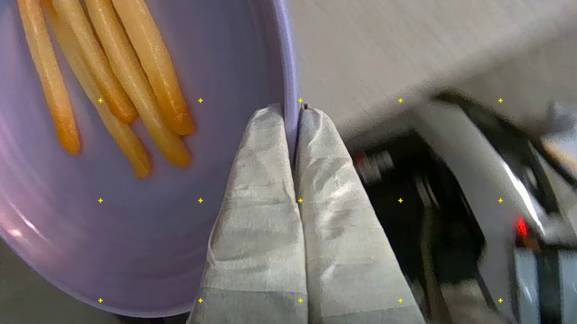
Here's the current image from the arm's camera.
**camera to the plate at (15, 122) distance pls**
19.4 cm

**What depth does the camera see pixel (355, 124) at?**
25.9 cm

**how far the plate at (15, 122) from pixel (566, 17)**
25.6 cm

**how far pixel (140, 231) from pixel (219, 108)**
6.6 cm

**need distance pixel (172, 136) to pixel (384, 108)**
12.8 cm

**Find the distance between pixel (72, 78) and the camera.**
18.3 cm

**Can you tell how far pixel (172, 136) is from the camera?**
17.3 cm

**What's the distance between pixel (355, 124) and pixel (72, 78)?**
15.5 cm

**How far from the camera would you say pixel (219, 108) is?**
16.3 cm

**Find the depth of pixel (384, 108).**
25.0 cm

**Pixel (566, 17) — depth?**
20.0 cm

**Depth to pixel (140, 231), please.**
18.4 cm

